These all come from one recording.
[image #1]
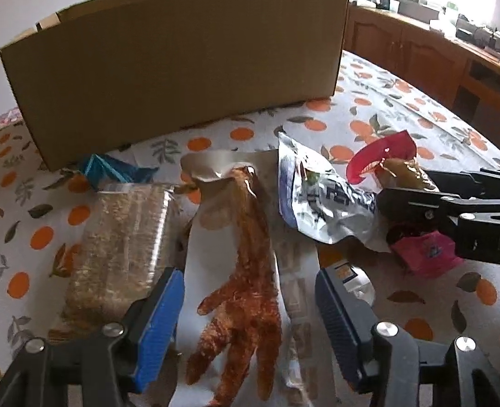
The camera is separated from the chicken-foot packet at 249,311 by 4.4 in.
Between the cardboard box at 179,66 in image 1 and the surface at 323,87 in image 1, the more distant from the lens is the surface at 323,87 in image 1.
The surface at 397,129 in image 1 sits 10.0 in from the camera.
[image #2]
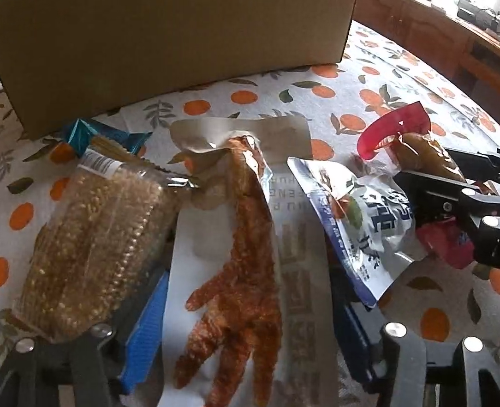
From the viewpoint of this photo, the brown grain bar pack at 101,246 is 3.7 in away.
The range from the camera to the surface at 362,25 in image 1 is 50.4 in.
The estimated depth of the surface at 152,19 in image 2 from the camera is 6.0 in.
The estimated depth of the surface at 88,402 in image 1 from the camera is 1.8 in.
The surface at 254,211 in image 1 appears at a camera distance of 5.3 in.
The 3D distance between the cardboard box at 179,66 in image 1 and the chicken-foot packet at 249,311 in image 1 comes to 7.2 in.
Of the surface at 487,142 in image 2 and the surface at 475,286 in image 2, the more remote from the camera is the surface at 487,142 in image 2.
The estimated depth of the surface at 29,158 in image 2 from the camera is 6.4 in.
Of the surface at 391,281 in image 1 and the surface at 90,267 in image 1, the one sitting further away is the surface at 391,281 in image 1.
